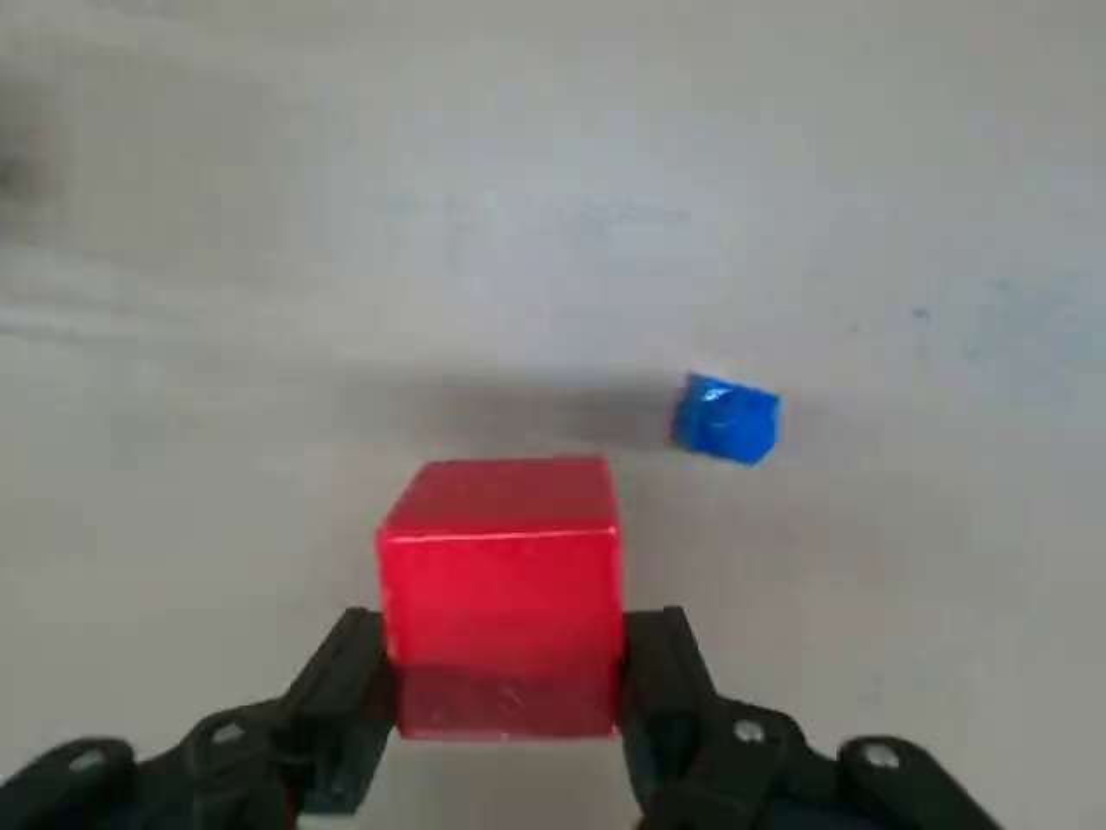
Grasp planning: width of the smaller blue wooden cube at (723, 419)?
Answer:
Something like 3.1 centimeters.
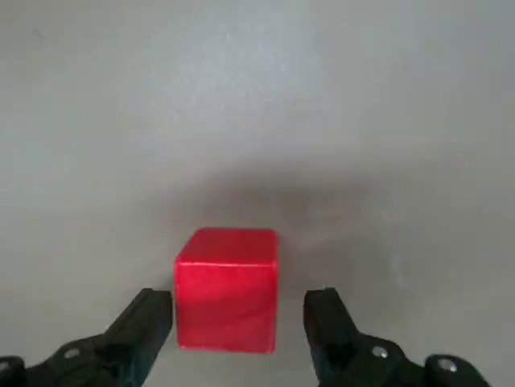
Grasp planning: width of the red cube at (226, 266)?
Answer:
Something like 4.3 centimeters.
